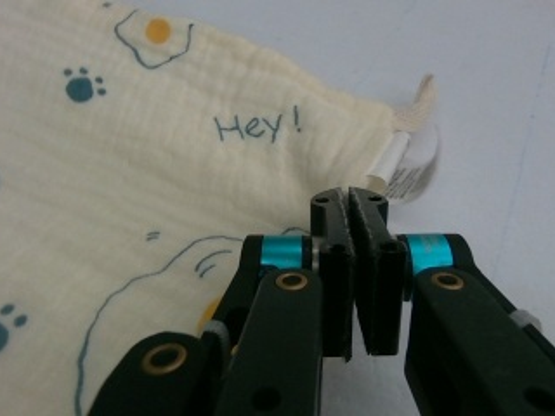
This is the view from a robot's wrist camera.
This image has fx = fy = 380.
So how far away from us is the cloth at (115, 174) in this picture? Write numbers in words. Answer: Thirteen centimetres
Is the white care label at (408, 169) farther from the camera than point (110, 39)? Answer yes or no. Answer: No
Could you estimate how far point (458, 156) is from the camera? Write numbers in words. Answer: Fourteen centimetres
